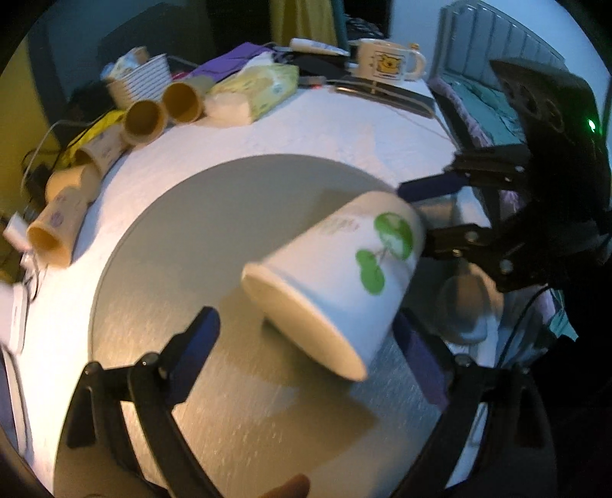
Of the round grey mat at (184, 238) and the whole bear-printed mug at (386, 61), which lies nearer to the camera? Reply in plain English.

Closer: the round grey mat

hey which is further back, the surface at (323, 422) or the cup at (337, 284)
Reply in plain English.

That's the surface at (323, 422).

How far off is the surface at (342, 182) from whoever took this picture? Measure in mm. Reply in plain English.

Around 200mm.

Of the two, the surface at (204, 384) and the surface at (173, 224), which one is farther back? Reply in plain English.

That would be the surface at (173, 224).

